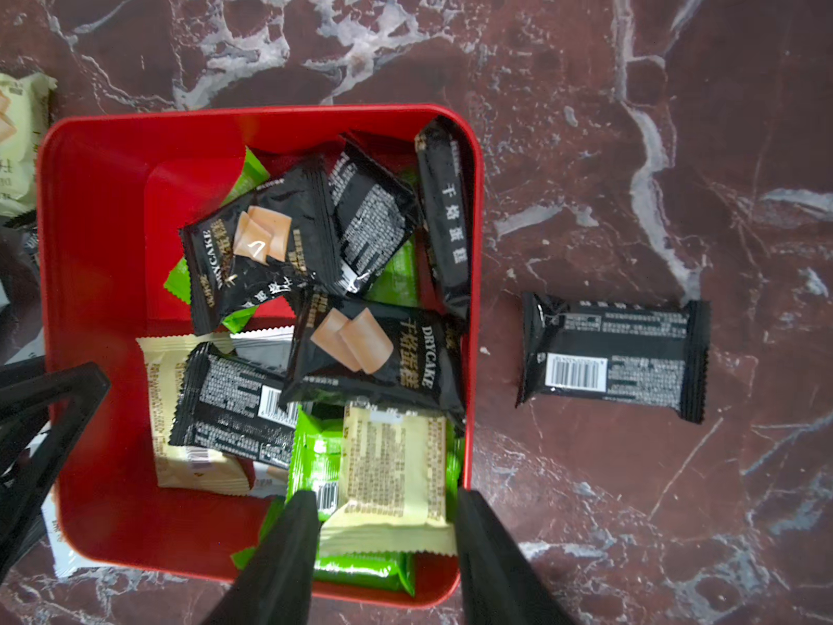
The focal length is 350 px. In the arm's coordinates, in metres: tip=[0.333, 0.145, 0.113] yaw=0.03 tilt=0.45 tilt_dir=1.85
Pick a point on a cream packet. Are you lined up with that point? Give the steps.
Cream packet: at (394, 471)
Spot straight below the gripper: (400, 435)
Gap right in the picture ≈ -0.002 m
Gap up in the picture ≈ -0.012 m
Picture right, in the arm's axes = (cos(yaw), sin(yaw)) = (cos(0.03), sin(0.03)) = (1.000, 0.030)
Picture up, in the arm's axes = (-sin(yaw), cos(yaw)) = (-0.030, 1.000)
Move = gap right × picture right + gap up × picture up = -0.002 × (1.000, 0.030) + (-0.012) × (-0.030, 1.000) = (-0.002, -0.012) m
Goal = tip + move = (0.333, 0.145) + (-0.002, -0.012) = (0.331, 0.133) m
Distance to move = √((-0.002)² + (-0.012)²) = 0.012 m
Lined up (within 0.02 m)? 0.012 < 0.02, so yes
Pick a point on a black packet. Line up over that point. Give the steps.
Black packet: at (612, 351)
Spot straight below the gripper: (400, 435)
Gap right in the picture ≈ 0.098 m
Gap up in the picture ≈ 0.030 m
Picture right, in the arm's axes = (cos(yaw), sin(yaw)) = (cos(0.03), sin(0.03)) = (1.000, 0.030)
Picture up, in the arm's axes = (-sin(yaw), cos(yaw)) = (-0.030, 1.000)
Move = gap right × picture right + gap up × picture up = 0.098 × (1.000, 0.030) + 0.030 × (-0.030, 1.000) = (0.097, 0.033) m
Goal = tip + move = (0.333, 0.145) + (0.097, 0.033) = (0.430, 0.178) m
Distance to move = √(0.097² + 0.033²) = 0.102 m
Already lined up (within 0.02 m)? 0.102 ≥ 0.02, so no
